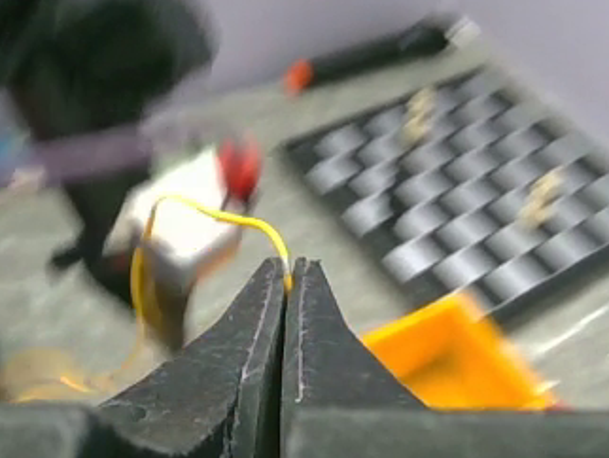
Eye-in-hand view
Find the distance between the surface at (27, 57) and the camera. Answer in cm. A rough figure will do. About 38 centimeters from the camera.
Estimate depth: the surface at (428, 203). Answer in cm. A rough figure will do. Estimated at 79 centimeters.
Camera distance of the surface at (129, 254)? Answer in cm. A rough figure will do. 40 centimeters or so.
farther from camera: the surface at (36, 84) or the surface at (511, 74)? The surface at (511, 74) is further away.
